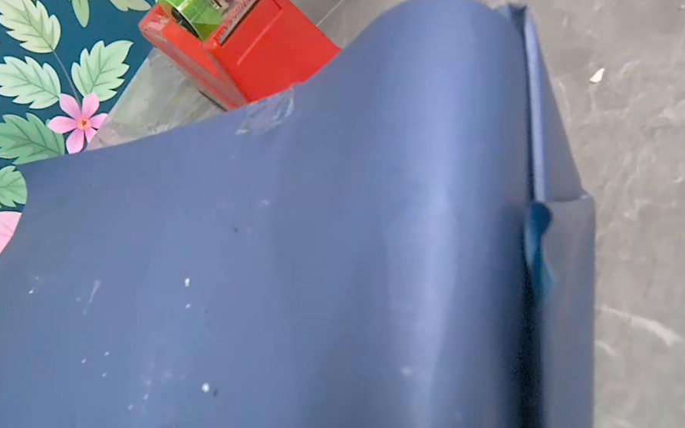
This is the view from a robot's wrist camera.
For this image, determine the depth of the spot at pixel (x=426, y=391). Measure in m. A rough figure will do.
0.07 m, roughly.
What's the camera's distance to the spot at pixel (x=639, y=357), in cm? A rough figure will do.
The camera is 13 cm from the spot at pixel (x=639, y=357).
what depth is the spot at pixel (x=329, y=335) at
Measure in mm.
Depth: 89 mm.
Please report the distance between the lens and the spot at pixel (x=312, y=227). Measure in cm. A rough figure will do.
11 cm.
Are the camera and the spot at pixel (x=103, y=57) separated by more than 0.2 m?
Yes
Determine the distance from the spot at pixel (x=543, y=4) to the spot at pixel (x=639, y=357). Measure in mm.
Estimated: 148 mm.
